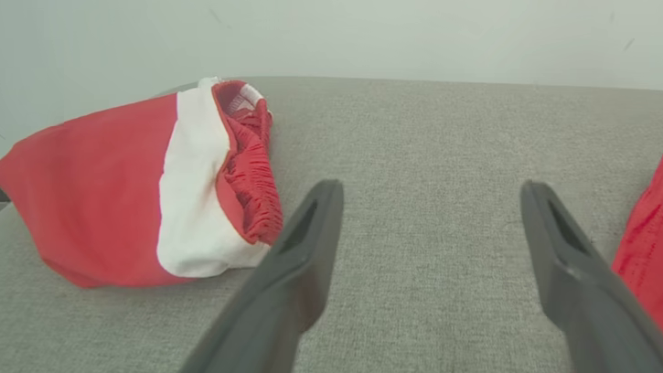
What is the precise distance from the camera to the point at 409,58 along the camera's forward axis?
625 mm

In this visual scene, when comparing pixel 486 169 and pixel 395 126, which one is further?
pixel 395 126

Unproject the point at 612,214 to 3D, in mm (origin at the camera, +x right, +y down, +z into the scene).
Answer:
(169, 17, 241)

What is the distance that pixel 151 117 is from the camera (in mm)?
352

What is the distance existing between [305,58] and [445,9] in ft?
0.70

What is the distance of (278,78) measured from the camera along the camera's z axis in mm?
522

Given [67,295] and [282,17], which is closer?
[67,295]

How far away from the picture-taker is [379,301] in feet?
0.73

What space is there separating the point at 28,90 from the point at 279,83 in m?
0.53

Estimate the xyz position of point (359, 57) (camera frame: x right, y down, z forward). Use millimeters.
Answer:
(42, -189, 642)

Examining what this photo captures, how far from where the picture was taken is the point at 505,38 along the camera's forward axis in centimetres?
58.0

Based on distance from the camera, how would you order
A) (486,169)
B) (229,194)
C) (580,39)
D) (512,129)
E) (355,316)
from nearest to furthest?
(355,316) → (229,194) → (486,169) → (512,129) → (580,39)

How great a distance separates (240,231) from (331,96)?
0.787 ft

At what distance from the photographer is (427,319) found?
0.21 metres

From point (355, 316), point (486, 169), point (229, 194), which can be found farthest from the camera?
point (486, 169)

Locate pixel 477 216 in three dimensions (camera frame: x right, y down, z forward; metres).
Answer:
(0.088, 0.018, 0.256)

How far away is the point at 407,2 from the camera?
58.6 cm

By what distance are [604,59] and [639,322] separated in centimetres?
63.4

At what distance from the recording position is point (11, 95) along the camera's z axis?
2.645ft

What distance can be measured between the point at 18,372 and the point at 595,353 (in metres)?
0.26

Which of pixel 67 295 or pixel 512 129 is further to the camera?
pixel 512 129

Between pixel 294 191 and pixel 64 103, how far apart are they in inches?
25.67

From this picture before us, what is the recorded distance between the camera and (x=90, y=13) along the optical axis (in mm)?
696
